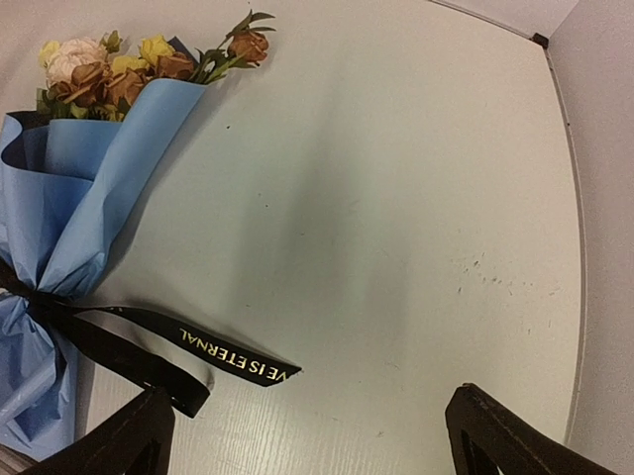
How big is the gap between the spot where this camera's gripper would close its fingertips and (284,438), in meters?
0.197

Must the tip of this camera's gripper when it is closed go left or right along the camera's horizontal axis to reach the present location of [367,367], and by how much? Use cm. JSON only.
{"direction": "right", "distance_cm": 4.6}

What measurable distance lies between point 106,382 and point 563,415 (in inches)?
18.19

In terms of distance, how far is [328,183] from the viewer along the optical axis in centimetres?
31.6

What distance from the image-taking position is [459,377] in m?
0.274

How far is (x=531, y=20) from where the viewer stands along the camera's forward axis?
423 millimetres

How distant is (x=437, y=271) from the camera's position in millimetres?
300

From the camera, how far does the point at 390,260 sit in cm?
30.0

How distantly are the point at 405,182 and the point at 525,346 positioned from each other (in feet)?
0.683

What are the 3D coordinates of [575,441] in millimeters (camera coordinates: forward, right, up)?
(254, 297, -229)

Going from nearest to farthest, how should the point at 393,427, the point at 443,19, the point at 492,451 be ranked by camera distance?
the point at 492,451 → the point at 393,427 → the point at 443,19

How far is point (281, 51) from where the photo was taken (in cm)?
36.0

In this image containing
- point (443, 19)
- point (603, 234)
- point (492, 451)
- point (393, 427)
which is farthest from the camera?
point (443, 19)

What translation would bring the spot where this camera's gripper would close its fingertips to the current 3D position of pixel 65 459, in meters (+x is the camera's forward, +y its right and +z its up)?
(-0.043, -0.056, 0.002)

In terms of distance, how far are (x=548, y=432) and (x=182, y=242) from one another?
41.9 cm

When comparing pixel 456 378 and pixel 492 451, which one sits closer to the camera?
pixel 492 451

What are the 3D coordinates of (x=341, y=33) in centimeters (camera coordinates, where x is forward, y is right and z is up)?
(37.7, 4.0, 25.9)

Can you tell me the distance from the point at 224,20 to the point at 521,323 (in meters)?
0.497

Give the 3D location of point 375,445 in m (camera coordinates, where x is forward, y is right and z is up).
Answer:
(0.253, 0.057, -0.179)

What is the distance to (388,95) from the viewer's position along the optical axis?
0.352 m

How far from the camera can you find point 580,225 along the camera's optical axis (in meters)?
0.329

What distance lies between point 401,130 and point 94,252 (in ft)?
1.029

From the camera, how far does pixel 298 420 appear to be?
0.257 meters

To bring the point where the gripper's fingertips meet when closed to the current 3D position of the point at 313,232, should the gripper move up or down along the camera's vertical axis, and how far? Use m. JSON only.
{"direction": "up", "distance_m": 0.057}

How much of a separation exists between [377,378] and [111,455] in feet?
0.801

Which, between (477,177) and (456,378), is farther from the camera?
(477,177)
